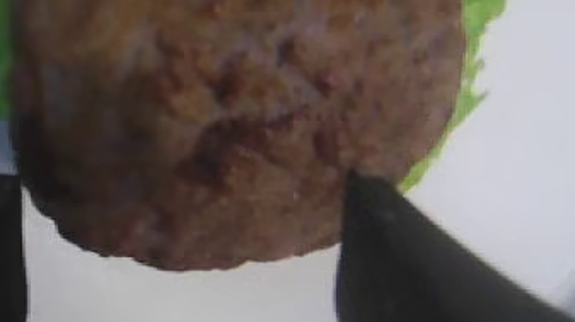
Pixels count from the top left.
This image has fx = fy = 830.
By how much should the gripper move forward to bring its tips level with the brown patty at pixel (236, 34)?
3.3 cm

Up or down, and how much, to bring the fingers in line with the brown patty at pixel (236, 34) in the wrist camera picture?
Up: 2.0 cm

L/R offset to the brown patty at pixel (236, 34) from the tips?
Right: 0.9 cm

